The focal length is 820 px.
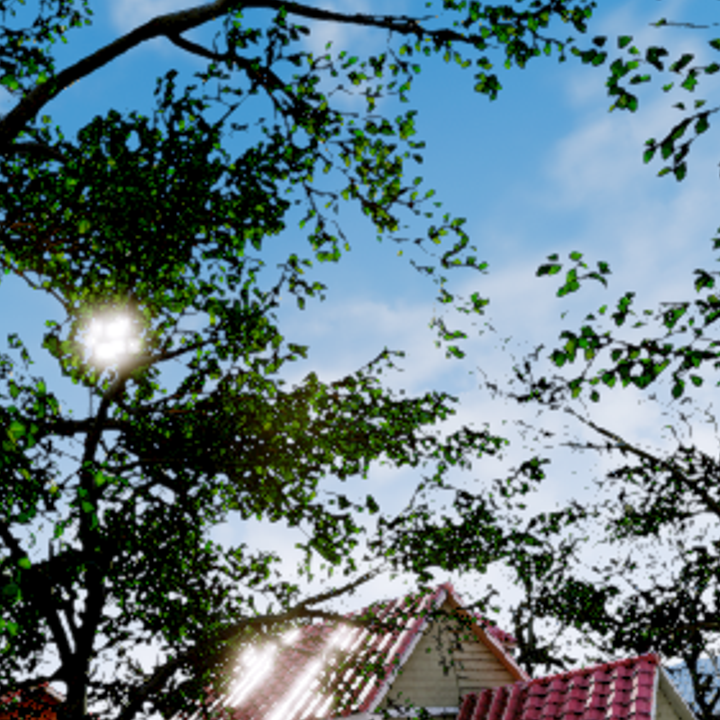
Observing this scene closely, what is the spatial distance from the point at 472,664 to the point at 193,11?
58.4 ft

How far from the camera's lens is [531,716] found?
19.4m

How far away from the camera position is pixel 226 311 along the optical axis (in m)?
9.56

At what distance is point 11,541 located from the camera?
13329mm

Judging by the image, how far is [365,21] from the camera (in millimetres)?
16006

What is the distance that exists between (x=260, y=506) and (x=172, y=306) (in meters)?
4.33

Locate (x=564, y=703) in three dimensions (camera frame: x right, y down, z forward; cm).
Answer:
(475, 811, 1929)

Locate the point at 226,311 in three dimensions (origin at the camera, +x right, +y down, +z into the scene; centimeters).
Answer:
(-160, -55, 956)

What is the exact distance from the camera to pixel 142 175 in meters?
9.05

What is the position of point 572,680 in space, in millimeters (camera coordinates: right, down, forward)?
(5044, 7751, 19780)

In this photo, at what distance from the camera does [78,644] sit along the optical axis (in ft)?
45.8

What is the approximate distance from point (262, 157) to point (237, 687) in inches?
717

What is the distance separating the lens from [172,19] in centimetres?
1607

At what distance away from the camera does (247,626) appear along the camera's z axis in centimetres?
1208

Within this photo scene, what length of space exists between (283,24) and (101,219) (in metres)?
3.12

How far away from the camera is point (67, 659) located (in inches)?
544
